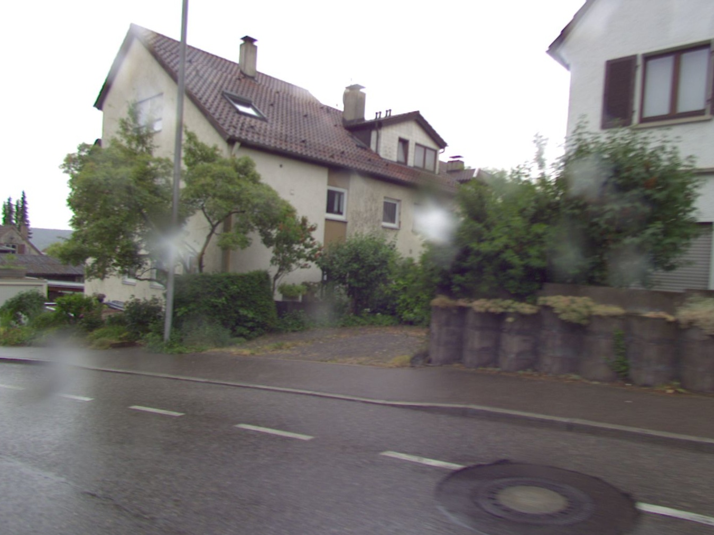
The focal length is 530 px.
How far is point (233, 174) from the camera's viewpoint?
13.5 m

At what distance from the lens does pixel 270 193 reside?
1327cm

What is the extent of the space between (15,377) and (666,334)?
1052 centimetres

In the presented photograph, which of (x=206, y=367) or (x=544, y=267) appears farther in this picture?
(x=206, y=367)

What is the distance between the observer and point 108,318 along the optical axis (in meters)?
17.0

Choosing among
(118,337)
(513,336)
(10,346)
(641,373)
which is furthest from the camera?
(10,346)

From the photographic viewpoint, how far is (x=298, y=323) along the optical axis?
13986 mm

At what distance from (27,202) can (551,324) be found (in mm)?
75481

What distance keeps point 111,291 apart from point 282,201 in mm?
10886

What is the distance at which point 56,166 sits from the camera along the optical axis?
38.8 ft

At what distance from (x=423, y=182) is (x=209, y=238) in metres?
10.5

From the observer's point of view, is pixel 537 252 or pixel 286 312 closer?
pixel 537 252

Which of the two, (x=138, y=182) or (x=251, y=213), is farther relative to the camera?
(x=251, y=213)

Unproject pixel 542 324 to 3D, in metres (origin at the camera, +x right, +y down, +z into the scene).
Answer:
(2.56, 0.76, 7.16)

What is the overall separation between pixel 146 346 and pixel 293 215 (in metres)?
4.95

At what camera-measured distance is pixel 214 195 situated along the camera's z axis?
43.5ft

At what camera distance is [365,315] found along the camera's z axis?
50.5ft

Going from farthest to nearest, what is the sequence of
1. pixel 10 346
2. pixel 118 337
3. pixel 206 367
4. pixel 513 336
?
pixel 10 346, pixel 118 337, pixel 206 367, pixel 513 336

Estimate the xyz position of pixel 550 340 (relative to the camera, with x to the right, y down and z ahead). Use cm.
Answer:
(258, 95, 691)

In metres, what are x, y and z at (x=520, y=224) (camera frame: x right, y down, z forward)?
(2.37, -0.60, 7.57)

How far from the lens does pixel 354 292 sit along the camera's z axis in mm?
15765

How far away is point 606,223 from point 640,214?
45 centimetres

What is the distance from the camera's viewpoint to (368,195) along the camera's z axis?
19.8 metres
